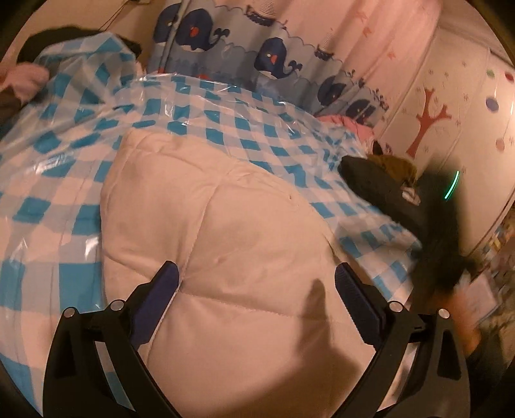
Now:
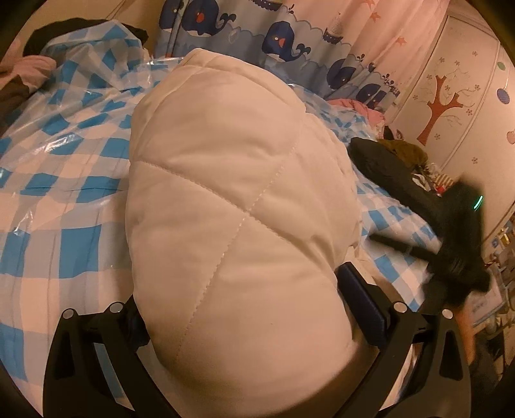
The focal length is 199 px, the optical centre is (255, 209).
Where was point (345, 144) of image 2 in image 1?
[336, 163]
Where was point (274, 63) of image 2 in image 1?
[266, 80]
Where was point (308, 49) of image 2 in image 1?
[300, 66]
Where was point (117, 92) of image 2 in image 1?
[109, 109]
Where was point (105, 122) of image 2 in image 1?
[97, 142]
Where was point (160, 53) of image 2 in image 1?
[153, 67]
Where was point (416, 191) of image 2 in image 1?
[407, 207]
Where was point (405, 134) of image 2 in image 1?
[394, 148]
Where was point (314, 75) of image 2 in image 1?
[305, 92]
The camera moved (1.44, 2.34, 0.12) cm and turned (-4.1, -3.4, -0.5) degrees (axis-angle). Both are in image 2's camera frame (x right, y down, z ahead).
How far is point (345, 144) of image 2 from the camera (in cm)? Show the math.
In image 1: (336, 163)
Lens distortion: too large to triangulate
Depth ≈ 72.0 cm
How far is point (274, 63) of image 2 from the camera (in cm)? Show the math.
In image 1: (266, 80)
Lens distortion: too large to triangulate
Depth ≈ 77.8 cm
